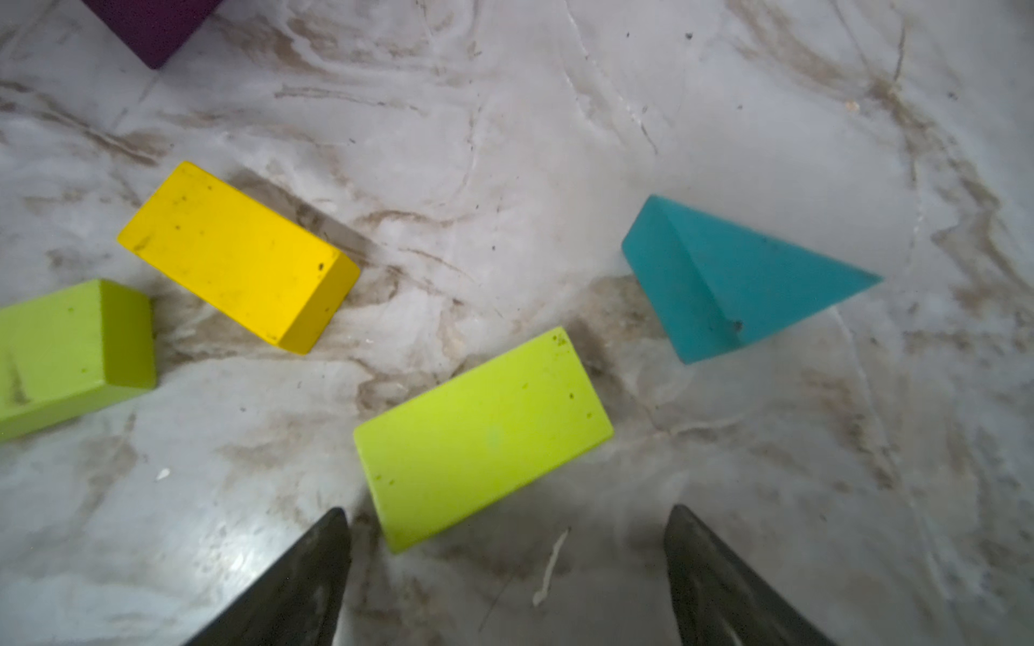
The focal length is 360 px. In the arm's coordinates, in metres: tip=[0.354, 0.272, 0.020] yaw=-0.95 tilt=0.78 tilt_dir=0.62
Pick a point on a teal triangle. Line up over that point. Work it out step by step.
Teal triangle: pixel (722, 279)
Where the gripper would land: (511, 524)
Offset right in the image ≈ 0.050 m
Offset up in the image ≈ 0.054 m
Image right, in the arm's axes = (cos(yaw), sin(yaw)) = (cos(-0.95), sin(-0.95)) = (0.582, -0.813)
Image up, in the arm's axes = (-sin(yaw), cos(yaw)) = (0.813, 0.582)
Move = offset right · image right + offset up · image up = 0.050 · (0.582, -0.813) + 0.054 · (0.813, 0.582) = (0.073, -0.009) m
New position = tip + move = (0.354, 0.272) + (0.073, -0.009) = (0.427, 0.263) m
Length of the move = √(0.073² + (-0.009)²) = 0.074 m
Lined up to begin with (within 0.02 m)? 0.074 ≥ 0.02, so no
